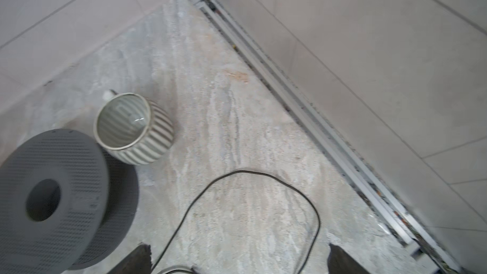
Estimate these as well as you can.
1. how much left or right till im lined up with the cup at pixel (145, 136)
12.4 cm to the left
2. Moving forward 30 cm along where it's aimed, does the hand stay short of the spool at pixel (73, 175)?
no
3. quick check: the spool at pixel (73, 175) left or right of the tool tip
left
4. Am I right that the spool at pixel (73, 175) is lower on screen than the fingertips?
no
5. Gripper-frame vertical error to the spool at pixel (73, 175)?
5.3 cm down
